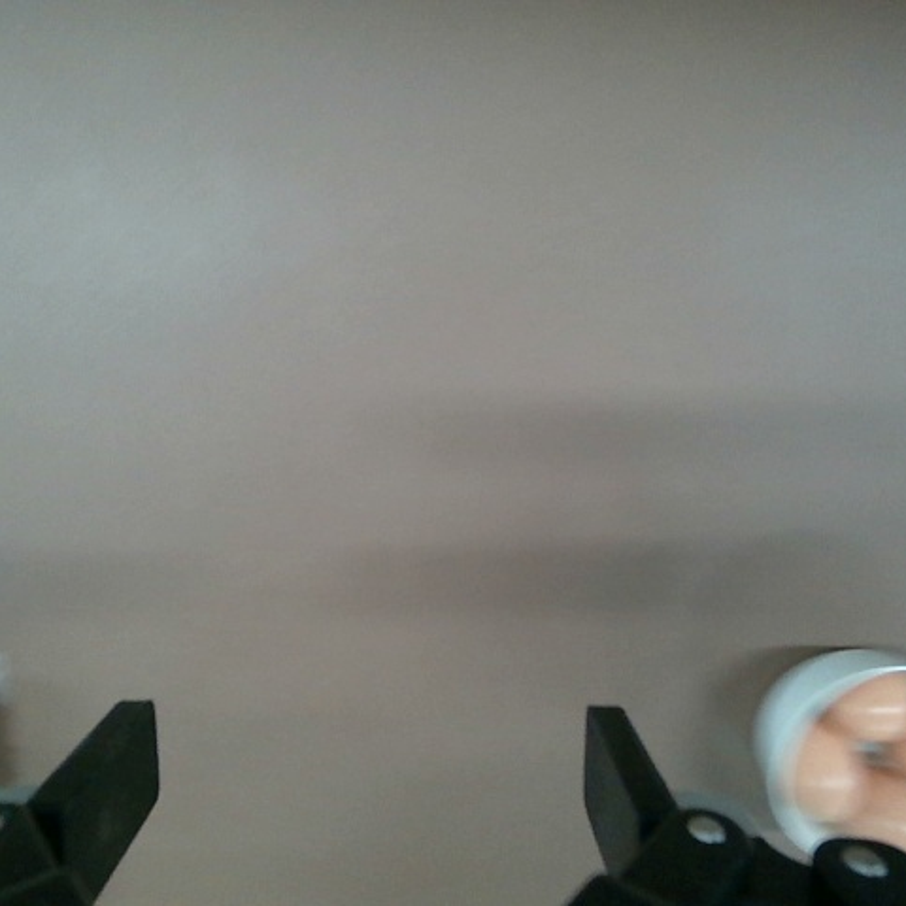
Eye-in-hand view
end effector lateral offset to the round white bowl at (884, 750) (m) ... 0.265 right
vertical end effector jog to the round white bowl at (884, 750) in wrist frame (m) ... 0.129 down
the round white bowl at (884, 750) along-axis offset from the gripper tips (m) ... 0.218
